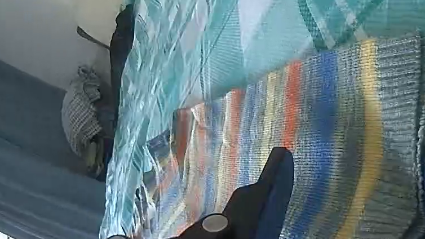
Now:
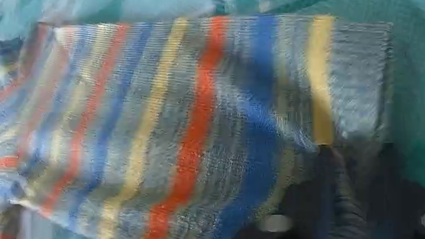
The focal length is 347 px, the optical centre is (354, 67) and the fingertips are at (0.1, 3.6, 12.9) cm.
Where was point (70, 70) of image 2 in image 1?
[212, 139]
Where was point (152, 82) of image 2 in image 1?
[262, 133]
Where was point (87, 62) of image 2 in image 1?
[222, 128]
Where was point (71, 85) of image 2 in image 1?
[216, 152]
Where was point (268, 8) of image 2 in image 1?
[353, 18]
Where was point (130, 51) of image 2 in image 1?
[246, 111]
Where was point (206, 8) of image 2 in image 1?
[305, 44]
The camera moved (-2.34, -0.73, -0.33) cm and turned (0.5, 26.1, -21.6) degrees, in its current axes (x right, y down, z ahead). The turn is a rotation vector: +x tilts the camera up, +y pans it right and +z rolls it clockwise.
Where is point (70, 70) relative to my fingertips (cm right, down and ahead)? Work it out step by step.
Match in image 1: (212, 139)
Lens distortion: too large to triangulate
Depth by eye ≈ 16.1 cm
Right of the camera ≈ -17.6 cm
Down from the camera ≈ 0.2 cm
Offset = (right, down, depth) - fingertips = (-17.6, 0.2, 16.1) - (0.1, 3.6, 12.9) = (-17.7, -3.4, 3.2) cm
Between the fingers? no
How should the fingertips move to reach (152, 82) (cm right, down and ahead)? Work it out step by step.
Match in image 1: (262, 133)
Lens distortion: too large to triangulate
Depth by eye ≈ 14.1 cm
Right of the camera ≈ -9.3 cm
Down from the camera ≈ 0.7 cm
Offset = (right, down, depth) - fingertips = (-9.3, 0.7, 14.1) - (0.1, 3.6, 12.9) = (-9.4, -2.9, 1.2) cm
Between the fingers? no
